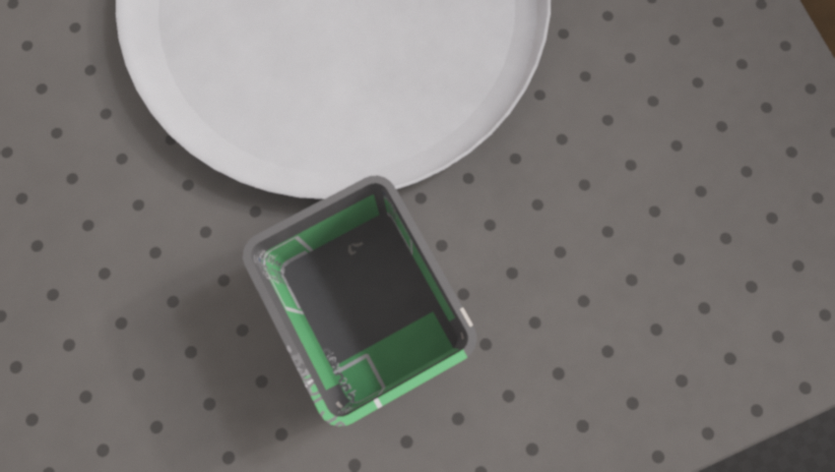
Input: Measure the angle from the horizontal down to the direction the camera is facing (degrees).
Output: 80°
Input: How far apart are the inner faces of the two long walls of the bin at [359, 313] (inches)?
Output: 3 inches
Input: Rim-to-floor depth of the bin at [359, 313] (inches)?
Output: 3 inches
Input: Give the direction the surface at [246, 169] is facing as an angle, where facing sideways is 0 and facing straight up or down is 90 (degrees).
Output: 61°
